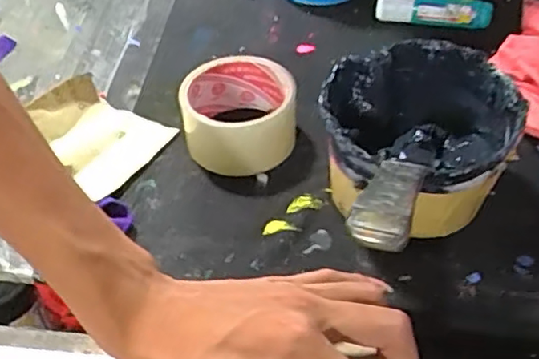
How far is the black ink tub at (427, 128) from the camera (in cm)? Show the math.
Edges: (318, 107), (527, 107)
True span: about 14.9 cm
Apparent span = 527 - 318 = 209 px
Focal length: about 620 px
Depth = focal length * true span / apparent span = 620 * 14.9 / 209 = 44.2 cm
